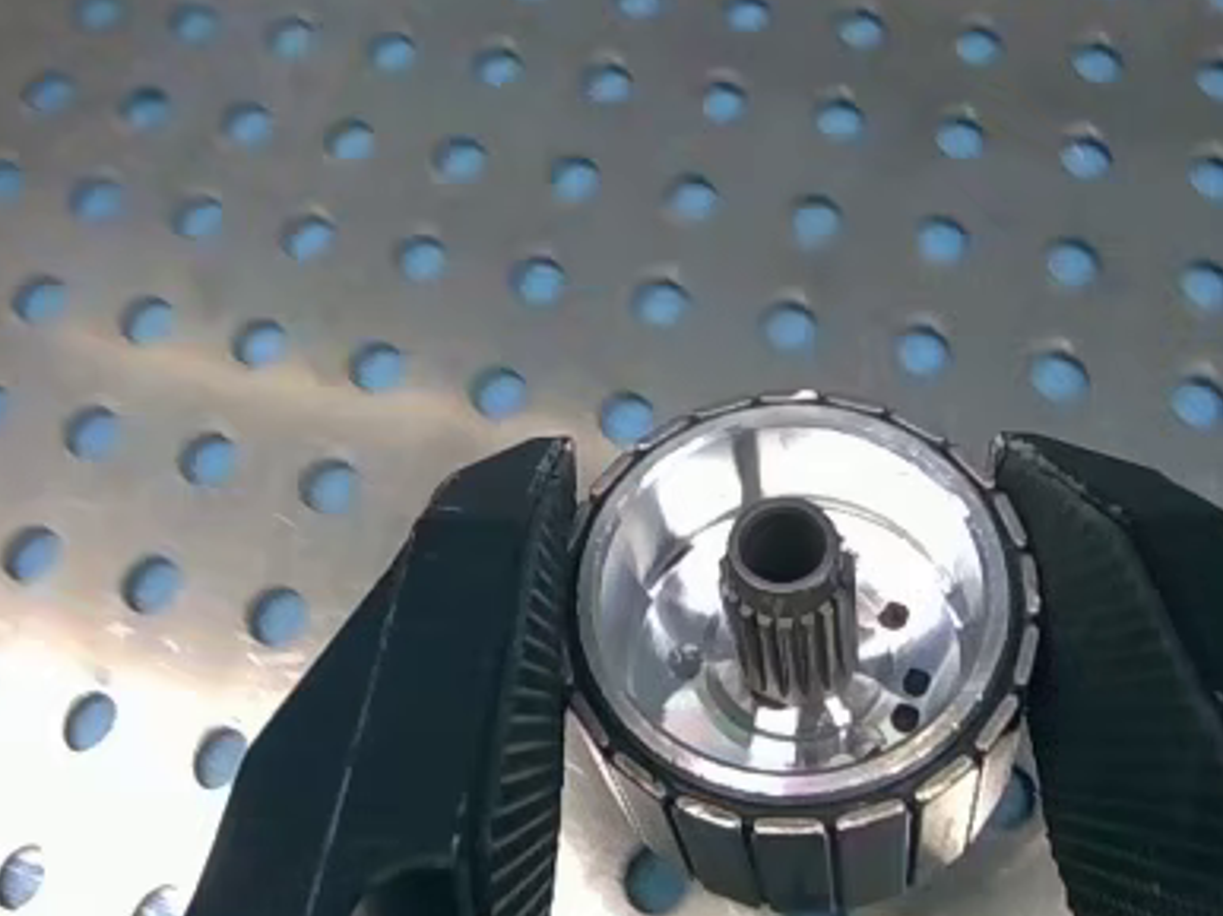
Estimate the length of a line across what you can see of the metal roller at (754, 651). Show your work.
Physical size ≈ 3.1 cm
Edges: (575, 651), (1028, 651)
Size in the image = 1028 − 575 = 453 px
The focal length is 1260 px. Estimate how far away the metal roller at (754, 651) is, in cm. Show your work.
Distance = focal length × physical size / size in the image = 1260 × 3.1 / 453 = 8.6 cm
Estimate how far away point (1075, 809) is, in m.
0.081
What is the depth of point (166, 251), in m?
0.164
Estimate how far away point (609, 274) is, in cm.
15.8
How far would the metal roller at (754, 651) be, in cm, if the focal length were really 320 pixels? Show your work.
Distance = focal length × physical size / size in the image = 320 × 3.1 / 453 = 2.2 cm
